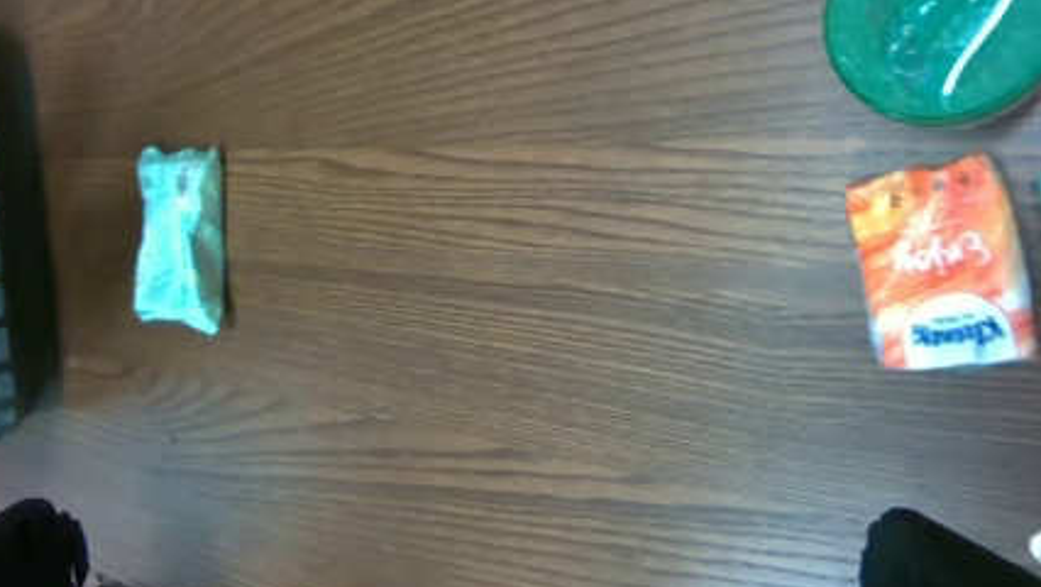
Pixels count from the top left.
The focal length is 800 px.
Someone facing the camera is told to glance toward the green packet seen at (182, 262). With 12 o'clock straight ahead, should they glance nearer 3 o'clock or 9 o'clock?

3 o'clock.

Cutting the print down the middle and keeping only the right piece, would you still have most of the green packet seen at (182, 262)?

No.

